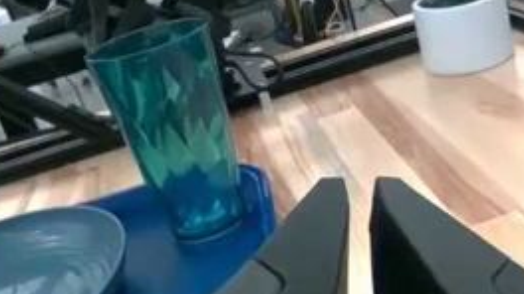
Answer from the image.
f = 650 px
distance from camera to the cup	43.8 cm.
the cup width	7.5 cm.
